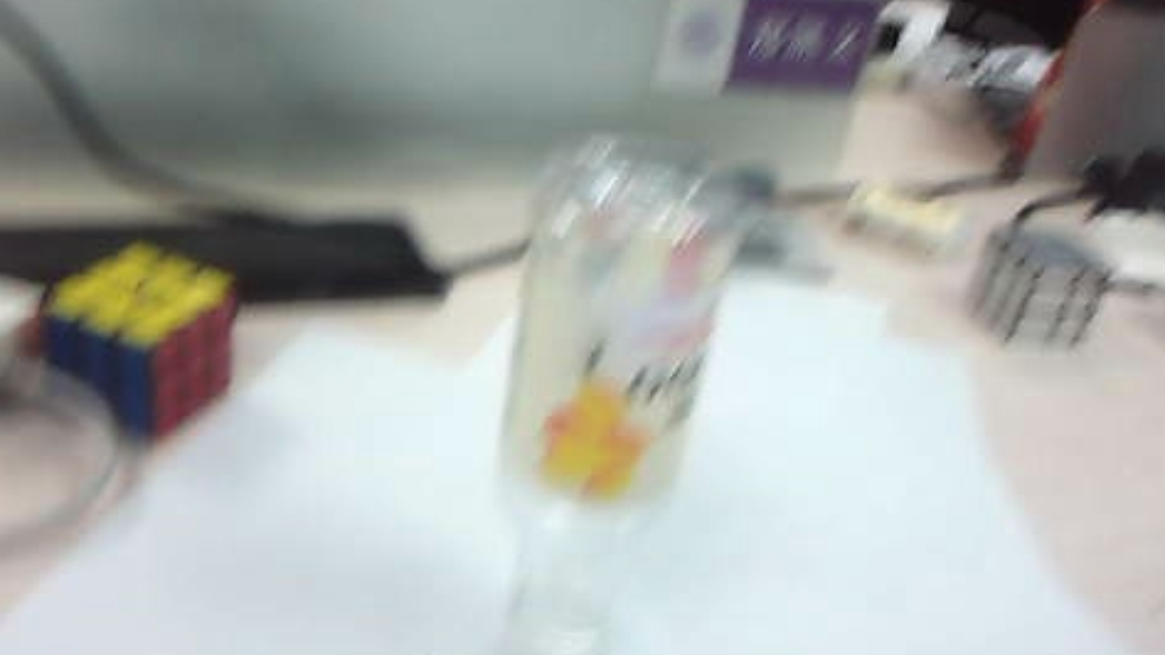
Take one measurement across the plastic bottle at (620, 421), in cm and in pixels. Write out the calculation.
True span ≈ 5.9 cm
Opposite edges: (509, 390), (684, 440)
Apparent span = √((684 − 509)² + (440 − 390)²) = 182 px
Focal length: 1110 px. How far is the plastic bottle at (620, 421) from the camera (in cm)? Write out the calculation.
Distance from the camera = focal length × true span ÷ apparent span = 1110 × 5.9 ÷ 182 = 36.0 cm
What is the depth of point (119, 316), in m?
0.480
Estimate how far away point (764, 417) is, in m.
0.594
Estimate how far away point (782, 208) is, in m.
0.853
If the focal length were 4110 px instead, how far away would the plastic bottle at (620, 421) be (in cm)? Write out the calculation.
Distance from the camera = focal length × true span ÷ apparent span = 4110 × 5.9 ÷ 182 = 133.2 cm
